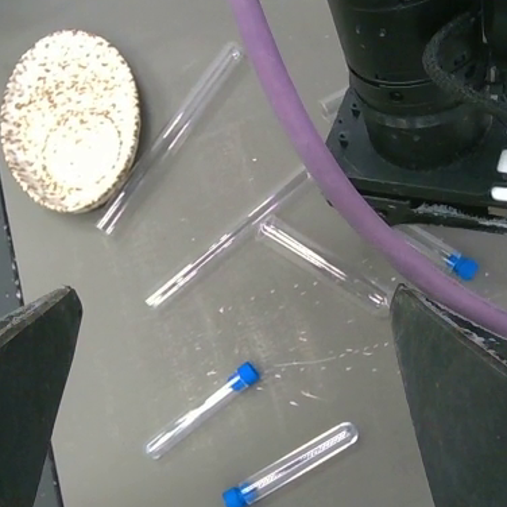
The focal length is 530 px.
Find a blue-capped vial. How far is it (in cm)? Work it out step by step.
Pixel: (246, 375)
Endpoints: (150, 455), (255, 368)
Size in the image = sqrt((255 - 150)**2 + (455 - 368)**2) = 136 px
Actual size ~ 8.6 cm
Depth = focal length * actual size / size in the image = 530 * 8.6 / 136 = 33.5 cm
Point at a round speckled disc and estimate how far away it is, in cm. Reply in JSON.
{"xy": [69, 116], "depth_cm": 41.8}
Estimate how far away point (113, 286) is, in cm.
37.0
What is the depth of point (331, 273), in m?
0.349
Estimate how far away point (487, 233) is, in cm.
34.2
